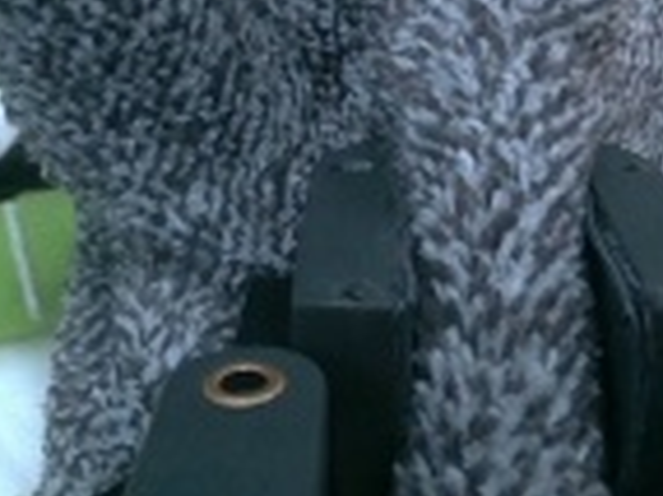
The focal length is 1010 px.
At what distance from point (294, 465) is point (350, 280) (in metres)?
0.018

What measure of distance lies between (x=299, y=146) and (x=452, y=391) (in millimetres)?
31

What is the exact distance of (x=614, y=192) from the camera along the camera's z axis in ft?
0.283

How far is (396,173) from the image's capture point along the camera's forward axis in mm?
88

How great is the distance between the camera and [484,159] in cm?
8.3

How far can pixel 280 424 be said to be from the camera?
6.6 centimetres

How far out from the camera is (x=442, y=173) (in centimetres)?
8.3

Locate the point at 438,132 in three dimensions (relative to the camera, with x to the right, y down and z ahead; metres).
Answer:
(0.009, -0.010, 0.085)

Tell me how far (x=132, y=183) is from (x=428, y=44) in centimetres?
3.0

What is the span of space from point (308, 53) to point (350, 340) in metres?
0.033

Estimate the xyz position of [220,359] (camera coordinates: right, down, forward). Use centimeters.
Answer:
(-0.8, 0.8, 7.3)

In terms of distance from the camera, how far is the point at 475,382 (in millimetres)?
76

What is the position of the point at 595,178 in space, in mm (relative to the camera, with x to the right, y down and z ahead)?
(24, -6, 89)

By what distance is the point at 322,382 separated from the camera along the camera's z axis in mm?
70

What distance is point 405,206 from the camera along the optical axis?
3.35 inches

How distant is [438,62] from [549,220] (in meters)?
0.017

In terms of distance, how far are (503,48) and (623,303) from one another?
0.026 metres

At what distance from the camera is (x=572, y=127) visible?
0.086 meters
